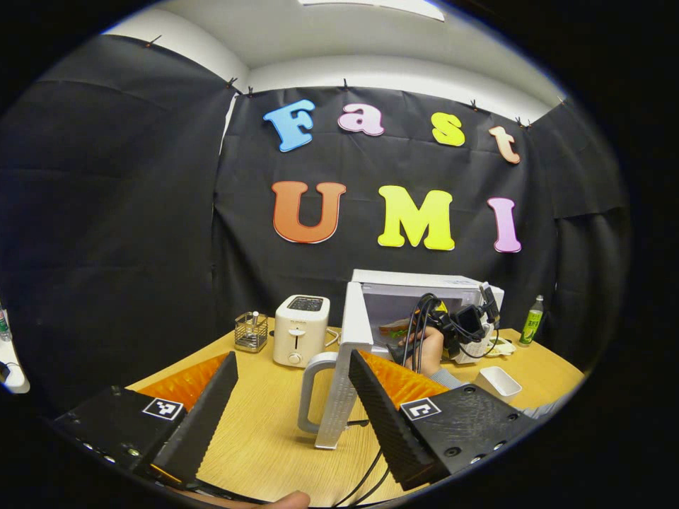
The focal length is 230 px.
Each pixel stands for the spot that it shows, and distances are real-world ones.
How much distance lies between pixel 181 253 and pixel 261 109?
35.85 inches

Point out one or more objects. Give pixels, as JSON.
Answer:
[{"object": "tabletop", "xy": [267, 431]}]

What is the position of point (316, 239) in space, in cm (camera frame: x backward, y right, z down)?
(-90.4, -9.1, -6.9)

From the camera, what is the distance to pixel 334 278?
2.941 ft

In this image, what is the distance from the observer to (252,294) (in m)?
0.90

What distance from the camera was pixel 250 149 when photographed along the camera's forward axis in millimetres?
889

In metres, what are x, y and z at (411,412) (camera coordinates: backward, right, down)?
(-0.066, 0.033, 0.070)

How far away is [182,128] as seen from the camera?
1.977 feet

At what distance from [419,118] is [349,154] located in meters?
0.47

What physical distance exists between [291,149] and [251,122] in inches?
11.84

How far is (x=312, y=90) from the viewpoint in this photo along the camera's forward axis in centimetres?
90.7

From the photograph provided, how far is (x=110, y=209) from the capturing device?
412 millimetres

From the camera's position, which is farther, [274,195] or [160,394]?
[274,195]

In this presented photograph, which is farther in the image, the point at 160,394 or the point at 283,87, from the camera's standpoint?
the point at 283,87

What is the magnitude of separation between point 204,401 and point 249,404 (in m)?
0.35

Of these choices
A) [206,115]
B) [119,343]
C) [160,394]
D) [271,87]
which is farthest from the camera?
[271,87]

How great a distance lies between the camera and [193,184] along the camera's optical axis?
2.365 ft

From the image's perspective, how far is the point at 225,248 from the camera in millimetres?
872
